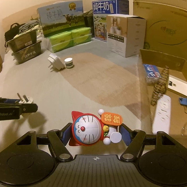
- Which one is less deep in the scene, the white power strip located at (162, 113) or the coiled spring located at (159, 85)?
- the white power strip
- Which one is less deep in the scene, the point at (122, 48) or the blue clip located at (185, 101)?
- the blue clip located at (185, 101)
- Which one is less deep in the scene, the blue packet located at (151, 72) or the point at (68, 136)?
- the point at (68, 136)
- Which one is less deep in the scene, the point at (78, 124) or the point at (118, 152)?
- the point at (78, 124)
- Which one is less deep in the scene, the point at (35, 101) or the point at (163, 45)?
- the point at (35, 101)
